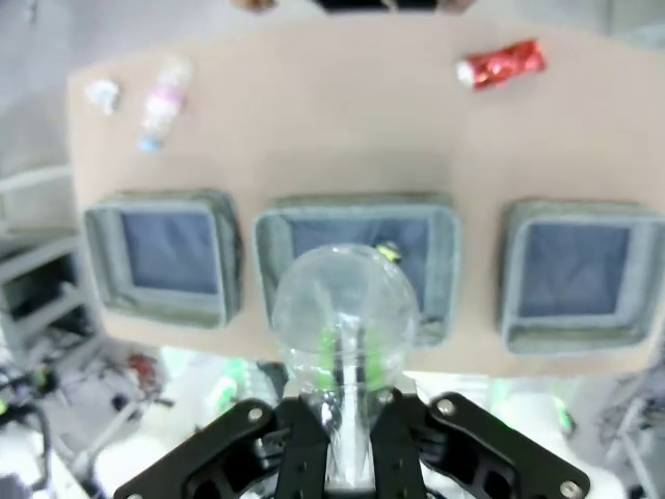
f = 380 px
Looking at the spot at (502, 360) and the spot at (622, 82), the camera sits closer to the spot at (622, 82).
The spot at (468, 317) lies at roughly 60 centimetres from the camera.
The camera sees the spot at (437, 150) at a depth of 53 centimetres.
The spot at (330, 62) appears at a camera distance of 51 centimetres.
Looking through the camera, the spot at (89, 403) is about 230 centimetres away.
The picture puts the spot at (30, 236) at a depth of 164 centimetres.
